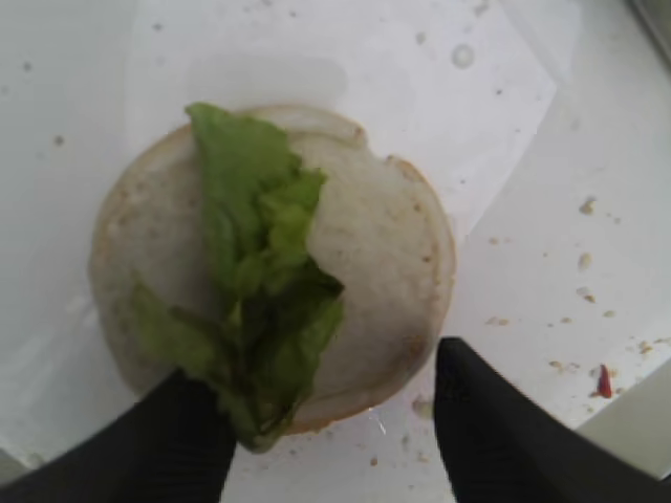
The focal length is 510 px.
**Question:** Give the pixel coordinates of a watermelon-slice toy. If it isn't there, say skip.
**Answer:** skip

